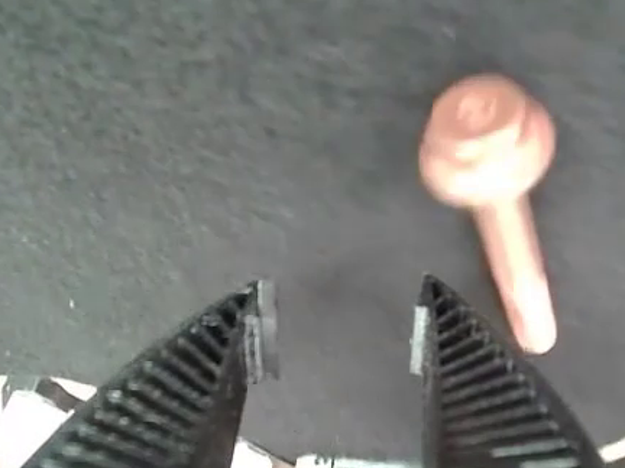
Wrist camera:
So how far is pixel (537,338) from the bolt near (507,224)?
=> Straight line: 3.6 cm.
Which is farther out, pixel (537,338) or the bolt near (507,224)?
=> Pixel (537,338) sits farther back.
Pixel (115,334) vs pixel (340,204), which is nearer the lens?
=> Pixel (340,204) is closer to the camera.
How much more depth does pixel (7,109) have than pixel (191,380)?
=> I'd say 2.8 cm.
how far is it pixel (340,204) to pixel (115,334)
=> ~9.6 cm
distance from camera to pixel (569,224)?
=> It's 11.7 cm away.
